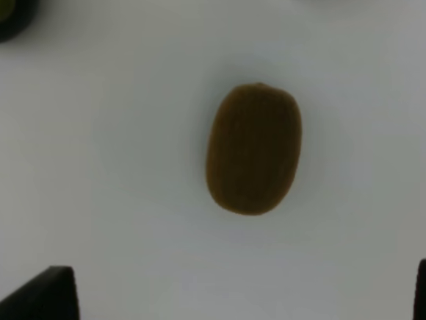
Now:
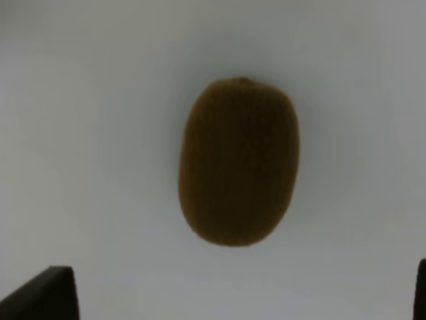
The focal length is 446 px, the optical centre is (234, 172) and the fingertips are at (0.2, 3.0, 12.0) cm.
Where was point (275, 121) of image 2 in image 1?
[287, 113]
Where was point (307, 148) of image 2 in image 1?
[306, 143]
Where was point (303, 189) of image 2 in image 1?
[301, 176]
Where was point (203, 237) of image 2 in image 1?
[224, 207]
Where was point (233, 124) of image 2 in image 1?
[255, 114]
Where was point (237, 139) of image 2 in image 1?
[258, 126]
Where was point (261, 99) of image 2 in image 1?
[276, 96]
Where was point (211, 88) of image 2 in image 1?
[237, 88]
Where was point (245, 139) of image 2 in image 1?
[264, 125]
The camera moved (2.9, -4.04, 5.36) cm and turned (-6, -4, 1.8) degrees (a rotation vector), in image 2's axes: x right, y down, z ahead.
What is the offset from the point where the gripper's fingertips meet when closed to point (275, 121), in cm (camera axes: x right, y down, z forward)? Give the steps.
In image 1: (287, 113)
Lens distortion: small
Without the rotation = (287, 113) rotated by (6, 4, -1.8) degrees = (318, 62)
Parallax in y = 62 - 121 = -59 px
Pixels from centre = 62 - 172 = -110 px
Depth = (focal length · move down - pixels from centre · move ahead) / parallax = (446 · (-4.04) - (-110) · 5.36) / (-59) = (-1801.84 - (-589.6)) / (-59) = -1212.24 / (-59) = 20.5 cm
Right of the camera = (x - centre x) · depth / focal length = (275 - 234) · 20.5 / 446 = 1.9 cm
Down from the camera = (y - centre y) · depth / focal length = (121 - 172) · 20.5 / 446 = -2.3 cm
Offset = (right, down, depth) - fingertips = (1.9, -2.3, 20.5) - (0.2, 3.0, 12.0) = (1.7, -5.3, 8.5) cm
Between the fingers? no
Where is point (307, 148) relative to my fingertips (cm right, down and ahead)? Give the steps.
In image 1: (306, 143)
Lens distortion: small
Without the rotation = (306, 143) rotated by (6, 4, -1.8) degrees = (338, 92)
Parallax in y = 92 - 148 = -56 px
Pixels from centre = 92 - 172 = -80 px
Depth = (focal length · move down - pixels from centre · move ahead) / parallax = (446 · (-4.04) - (-80) · 5.36) / (-56) = (-1801.84 - (-428.8)) / (-56) = -1373.04 / (-56) = 24.5 cm
Right of the camera = (x - centre x) · depth / focal length = (307 - 234) · 24.5 / 446 = 4.0 cm
Down from the camera = (y - centre y) · depth / focal length = (148 - 172) · 24.5 / 446 = -1.3 cm
Offset = (right, down, depth) - fingertips = (4.0, -1.3, 24.5) - (0.2, 3.0, 12.0) = (3.8, -4.3, 12.5) cm
Between the fingers? no
